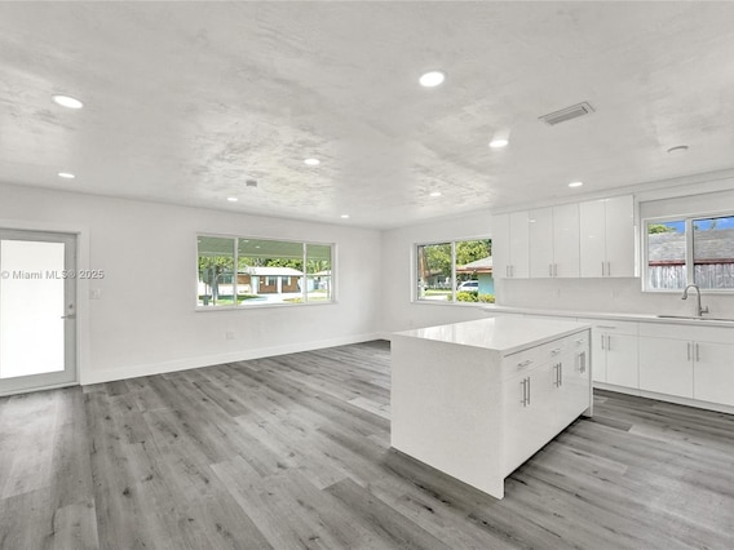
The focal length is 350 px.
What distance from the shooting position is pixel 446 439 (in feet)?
8.12

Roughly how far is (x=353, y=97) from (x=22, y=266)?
473 centimetres

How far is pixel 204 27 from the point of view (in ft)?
5.16

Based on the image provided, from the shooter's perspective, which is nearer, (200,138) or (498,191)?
(200,138)

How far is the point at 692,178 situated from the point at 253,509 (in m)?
5.47

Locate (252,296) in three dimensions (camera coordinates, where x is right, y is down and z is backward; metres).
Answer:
(-2.06, 0.38, -6.21)

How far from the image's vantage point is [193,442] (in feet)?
9.65

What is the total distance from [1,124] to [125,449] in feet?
8.77

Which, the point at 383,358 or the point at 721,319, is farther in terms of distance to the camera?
the point at 383,358

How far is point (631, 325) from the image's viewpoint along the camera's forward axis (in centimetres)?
426

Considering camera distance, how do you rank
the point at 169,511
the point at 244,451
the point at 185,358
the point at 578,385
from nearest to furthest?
the point at 169,511 < the point at 244,451 < the point at 578,385 < the point at 185,358

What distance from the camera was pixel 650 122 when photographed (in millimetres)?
2702

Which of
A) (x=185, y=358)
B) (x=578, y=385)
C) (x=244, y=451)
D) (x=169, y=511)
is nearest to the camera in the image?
(x=169, y=511)

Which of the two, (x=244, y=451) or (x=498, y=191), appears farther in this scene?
(x=498, y=191)

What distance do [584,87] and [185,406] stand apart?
447cm

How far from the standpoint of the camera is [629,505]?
221cm

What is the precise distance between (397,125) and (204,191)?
2983 millimetres

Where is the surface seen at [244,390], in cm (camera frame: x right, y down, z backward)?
(-152, 143, -430)

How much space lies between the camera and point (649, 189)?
4445 millimetres

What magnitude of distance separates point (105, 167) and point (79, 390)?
2.83 metres

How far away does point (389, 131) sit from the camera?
108 inches

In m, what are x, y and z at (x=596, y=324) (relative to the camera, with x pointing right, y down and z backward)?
(2.82, 0.61, -4.50)

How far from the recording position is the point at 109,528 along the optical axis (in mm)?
1899
